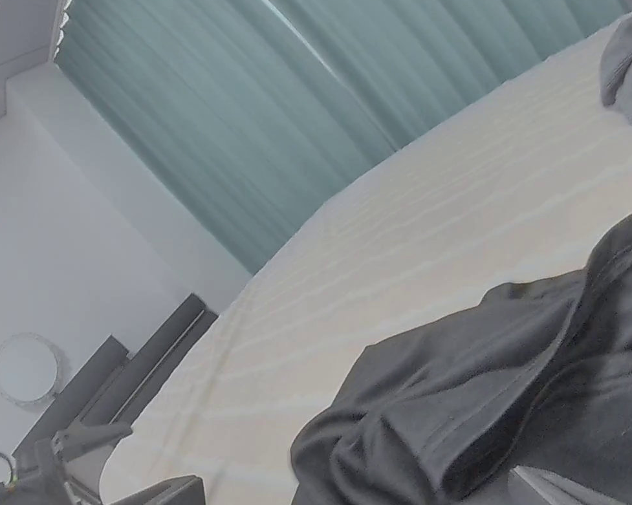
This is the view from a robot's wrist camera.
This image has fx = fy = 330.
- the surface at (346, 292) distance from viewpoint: 0.44 m
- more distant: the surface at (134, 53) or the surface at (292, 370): The surface at (134, 53)
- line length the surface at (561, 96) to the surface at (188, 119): 2.12 m
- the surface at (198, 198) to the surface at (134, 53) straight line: 1.11 m
